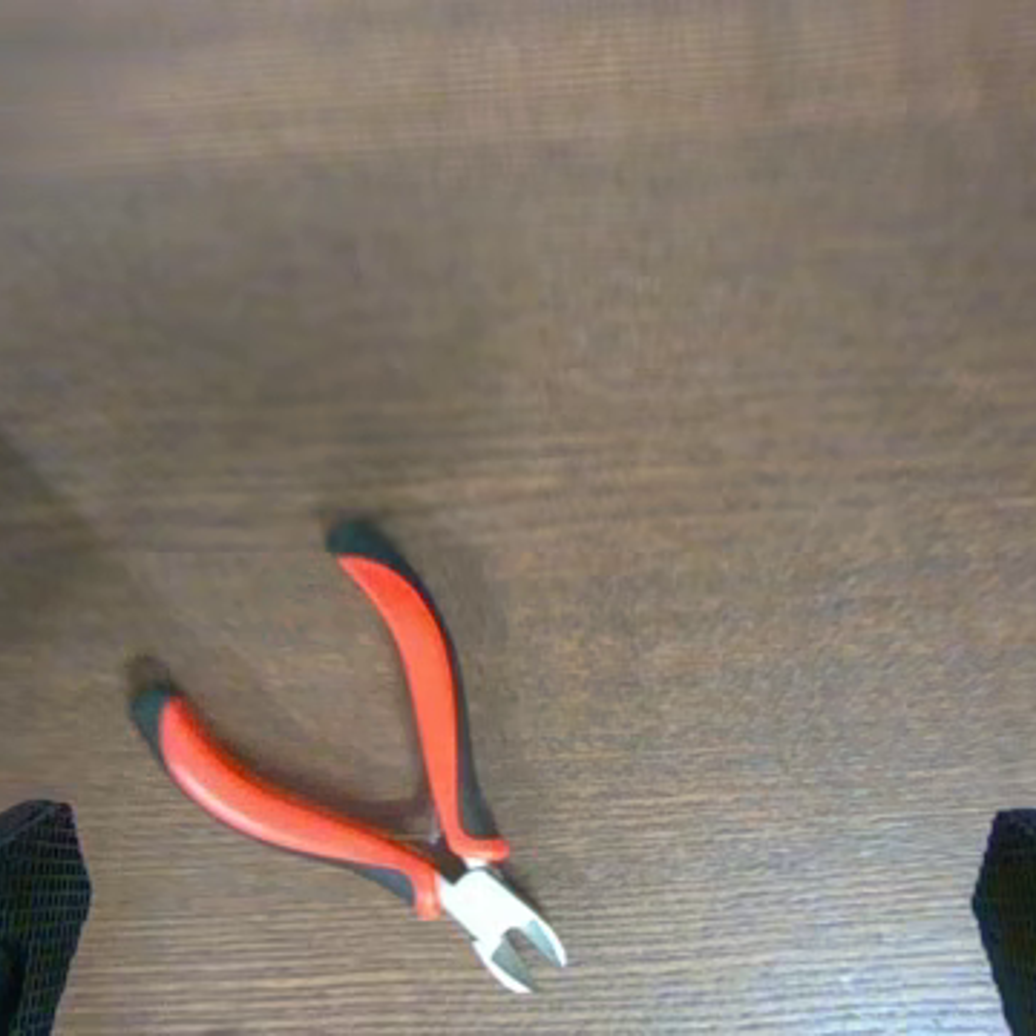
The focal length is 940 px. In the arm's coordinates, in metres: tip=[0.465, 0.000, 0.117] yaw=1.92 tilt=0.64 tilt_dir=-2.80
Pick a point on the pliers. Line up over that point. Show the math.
Pliers: pixel (444, 879)
Spot straight below the gripper: (525, 780)
Error right in the image ≈ -0.017 m
Error up in the image ≈ -0.020 m
Image right, in the arm's axes = (cos(yaw), sin(yaw)) = (cos(1.92), sin(1.92)) = (-0.342, 0.940)
Image up, in the arm's axes = (-sin(yaw), cos(yaw)) = (-0.940, -0.342)
Move = error right × image right + error up × image up = -0.017 × (-0.342, 0.940) + (-0.020) × (-0.940, -0.342) = (0.025, -0.009) m
Target = tip + move = (0.465, 0.000) + (0.025, -0.009) = (0.490, -0.009) m
Length of the move = √(0.025² + (-0.009)²) = 0.027 m
Lined up before moving (within 0.02 m)? 0.027 ≥ 0.02, so no
